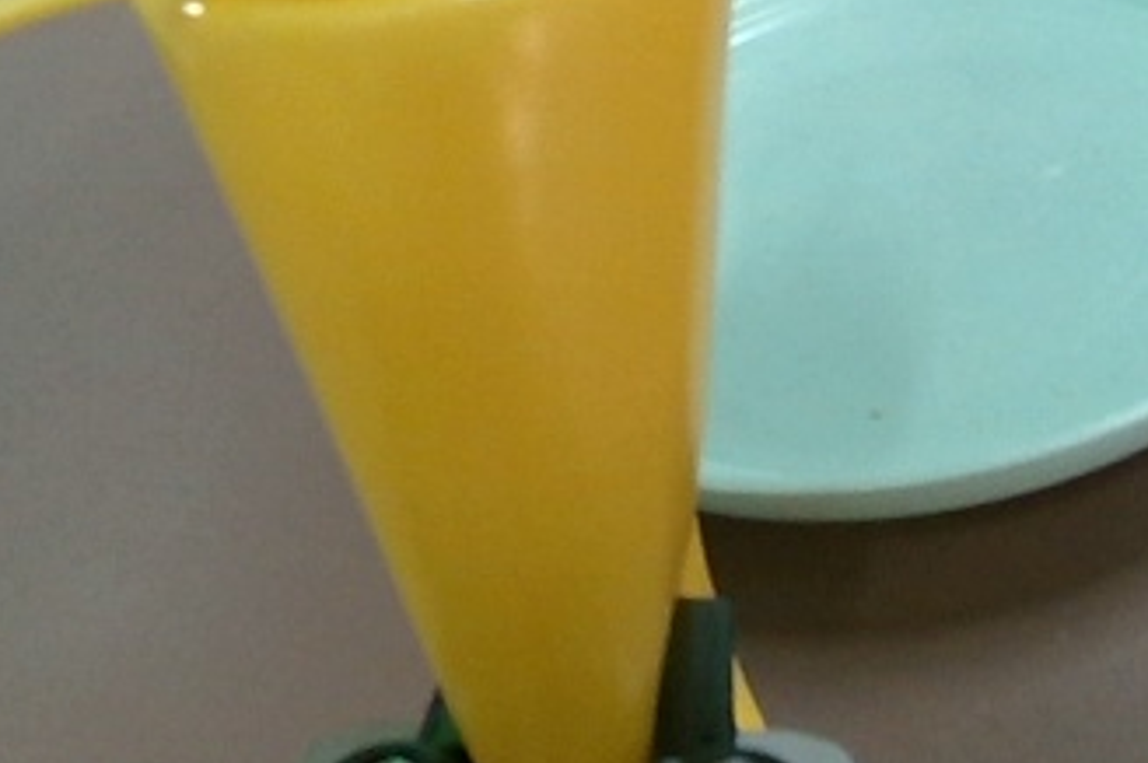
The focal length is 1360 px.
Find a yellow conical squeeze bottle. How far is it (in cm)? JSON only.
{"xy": [449, 50], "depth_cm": 7.6}
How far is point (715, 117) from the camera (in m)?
0.093
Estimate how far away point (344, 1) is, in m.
0.075
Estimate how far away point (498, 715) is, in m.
0.110
